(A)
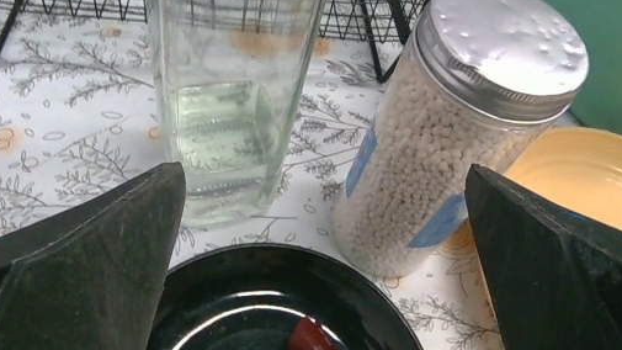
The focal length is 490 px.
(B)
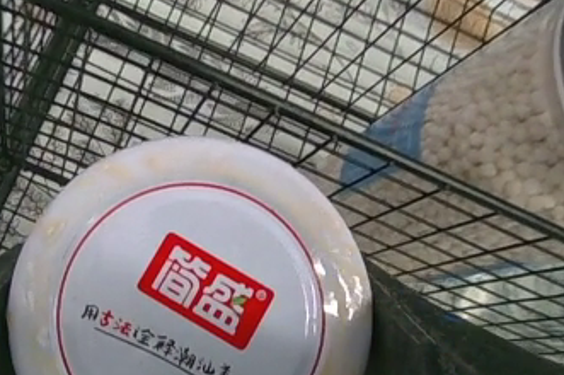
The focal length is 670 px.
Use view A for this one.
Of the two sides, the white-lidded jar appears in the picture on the right.
